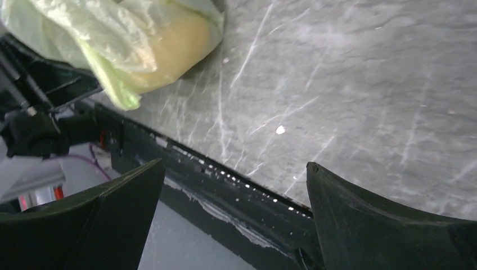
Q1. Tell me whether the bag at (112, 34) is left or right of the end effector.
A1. left

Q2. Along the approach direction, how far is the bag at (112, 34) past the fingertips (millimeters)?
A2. 152

